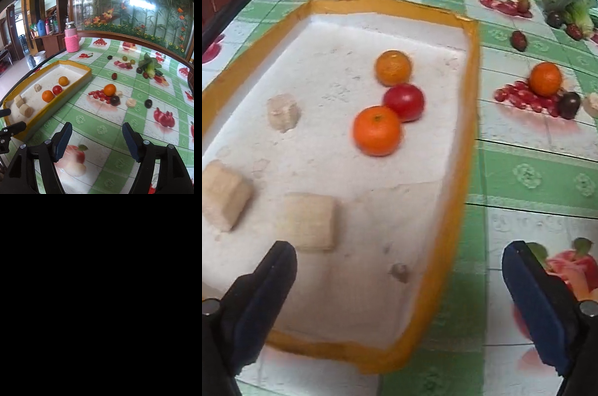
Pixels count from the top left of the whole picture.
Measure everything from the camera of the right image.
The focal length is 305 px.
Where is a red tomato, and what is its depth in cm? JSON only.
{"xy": [403, 102], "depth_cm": 21.9}
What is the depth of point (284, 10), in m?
0.335
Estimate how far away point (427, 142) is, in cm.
22.7
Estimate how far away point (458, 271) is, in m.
0.175
